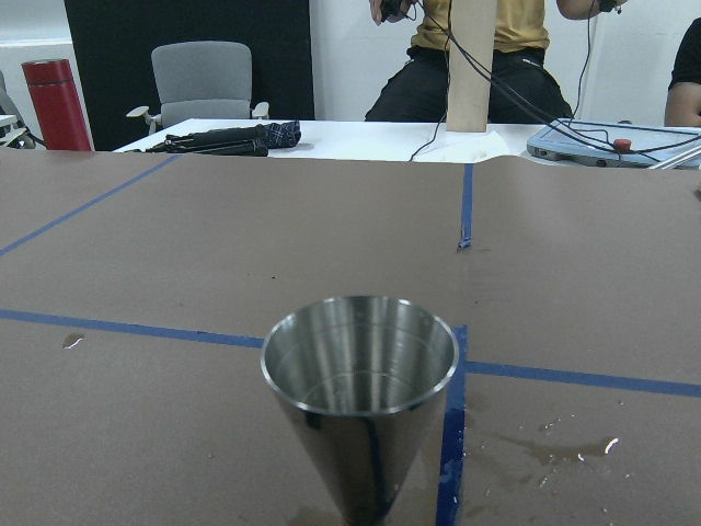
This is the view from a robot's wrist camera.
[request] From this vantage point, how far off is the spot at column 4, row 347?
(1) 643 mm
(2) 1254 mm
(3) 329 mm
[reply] 3
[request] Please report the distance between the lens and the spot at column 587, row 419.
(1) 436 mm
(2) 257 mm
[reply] 2
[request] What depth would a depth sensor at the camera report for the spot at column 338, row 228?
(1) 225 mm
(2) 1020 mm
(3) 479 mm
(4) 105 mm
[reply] 3
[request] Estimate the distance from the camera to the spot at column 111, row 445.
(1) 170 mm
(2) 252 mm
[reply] 2
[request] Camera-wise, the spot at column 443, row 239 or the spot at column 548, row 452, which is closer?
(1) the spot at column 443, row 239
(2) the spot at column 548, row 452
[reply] 2
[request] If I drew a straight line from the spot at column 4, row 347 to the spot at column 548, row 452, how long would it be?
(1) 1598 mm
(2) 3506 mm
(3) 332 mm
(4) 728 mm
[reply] 3
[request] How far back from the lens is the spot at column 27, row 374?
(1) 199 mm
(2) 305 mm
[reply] 2
